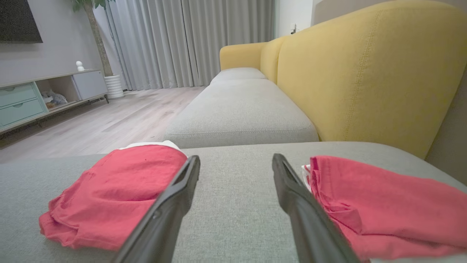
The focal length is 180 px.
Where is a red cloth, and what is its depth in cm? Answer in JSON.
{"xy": [93, 216], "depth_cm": 19.4}
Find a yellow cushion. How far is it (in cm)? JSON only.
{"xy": [372, 66], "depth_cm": 43.6}
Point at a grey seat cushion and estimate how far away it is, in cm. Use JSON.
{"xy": [242, 112], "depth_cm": 67.2}
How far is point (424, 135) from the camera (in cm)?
50.2
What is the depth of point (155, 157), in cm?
26.9
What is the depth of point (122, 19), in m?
3.118
